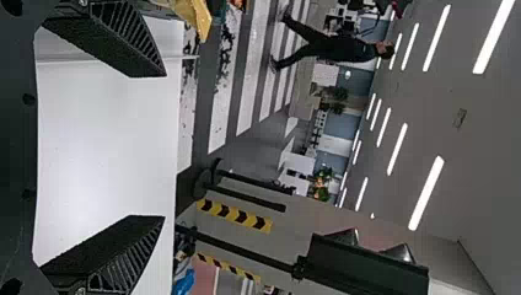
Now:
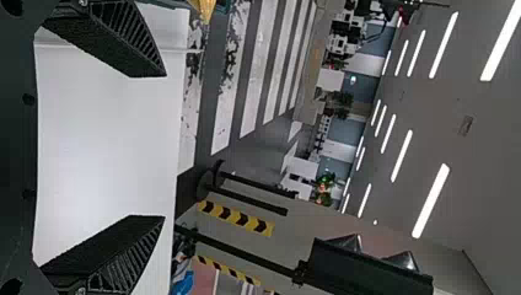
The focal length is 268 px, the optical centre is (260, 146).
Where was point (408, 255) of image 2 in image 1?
[404, 247]
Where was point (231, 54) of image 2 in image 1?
[225, 53]
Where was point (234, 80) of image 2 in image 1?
[229, 78]
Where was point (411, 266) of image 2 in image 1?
[407, 258]
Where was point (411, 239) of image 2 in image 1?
[407, 231]
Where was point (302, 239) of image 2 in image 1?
[301, 234]
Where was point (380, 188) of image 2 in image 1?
[376, 182]
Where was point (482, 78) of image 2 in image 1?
[474, 70]
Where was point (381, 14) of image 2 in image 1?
[374, 7]
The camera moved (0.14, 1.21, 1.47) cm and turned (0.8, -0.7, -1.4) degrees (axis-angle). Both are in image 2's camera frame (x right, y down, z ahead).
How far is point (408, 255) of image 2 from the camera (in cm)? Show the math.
Match in image 1: (404, 247)
Lens distortion: small
Without the rotation = (404, 247) rotated by (-0.8, 0.7, 1.4) degrees = (406, 256)
Parallax in x = 406 - 408 = -2 px, too small to triangulate
Depth: about 176.9 cm
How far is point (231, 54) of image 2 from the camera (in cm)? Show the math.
Match in image 1: (225, 53)
Lens distortion: small
Without the rotation = (225, 53) rotated by (-0.8, 0.7, 1.4) degrees = (231, 57)
Parallax in y = 57 - 54 = 3 px, too small to triangulate
Depth: about 250.4 cm
